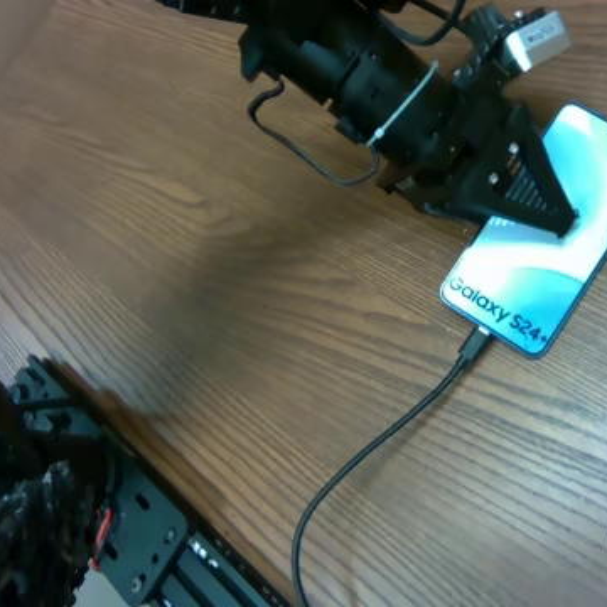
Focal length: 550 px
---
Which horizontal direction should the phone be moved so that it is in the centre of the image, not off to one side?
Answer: left
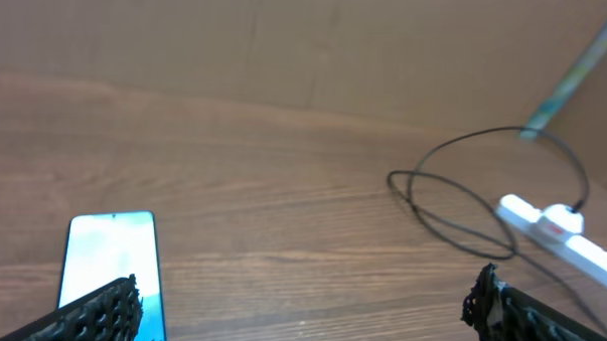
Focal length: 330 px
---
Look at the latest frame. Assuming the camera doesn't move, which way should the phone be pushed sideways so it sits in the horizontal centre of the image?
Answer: right
